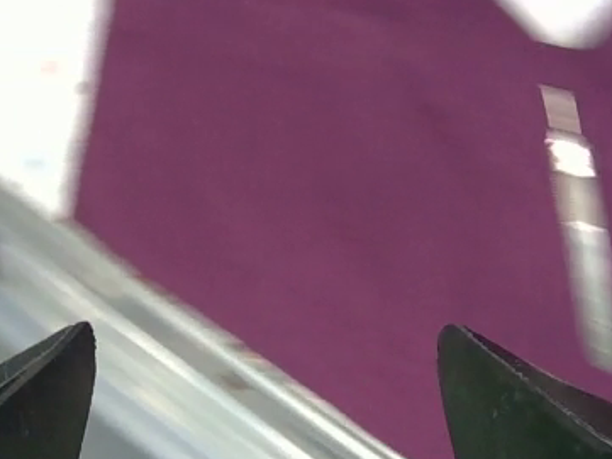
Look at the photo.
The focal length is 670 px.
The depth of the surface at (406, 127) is 28 cm.
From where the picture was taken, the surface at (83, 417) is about 14 cm away.
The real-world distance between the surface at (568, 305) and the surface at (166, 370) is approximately 24 cm.
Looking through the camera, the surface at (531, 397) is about 10 cm away.
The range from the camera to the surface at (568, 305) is 28 cm.
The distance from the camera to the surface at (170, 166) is 34 cm.
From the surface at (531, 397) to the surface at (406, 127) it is 19 cm.
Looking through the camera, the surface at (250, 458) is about 40 cm away.
